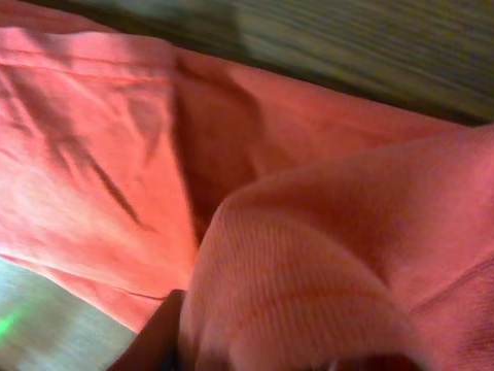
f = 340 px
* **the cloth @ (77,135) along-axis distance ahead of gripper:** 1.9 inches
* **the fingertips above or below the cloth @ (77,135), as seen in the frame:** below
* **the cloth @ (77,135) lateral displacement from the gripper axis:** 1.9 inches to the left
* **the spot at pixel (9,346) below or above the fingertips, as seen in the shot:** below
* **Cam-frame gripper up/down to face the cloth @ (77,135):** up
